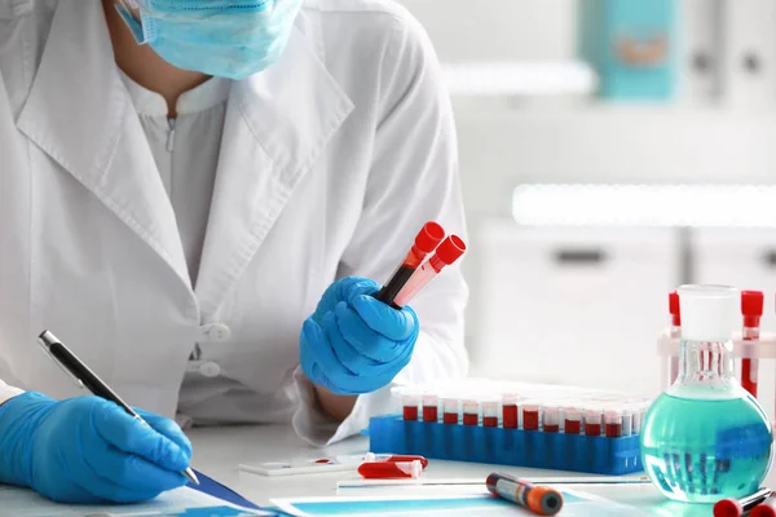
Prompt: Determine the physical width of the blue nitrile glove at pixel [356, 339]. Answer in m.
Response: 0.09 m.

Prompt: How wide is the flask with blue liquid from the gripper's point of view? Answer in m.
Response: 0.07 m.

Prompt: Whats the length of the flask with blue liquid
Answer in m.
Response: 0.13 m.

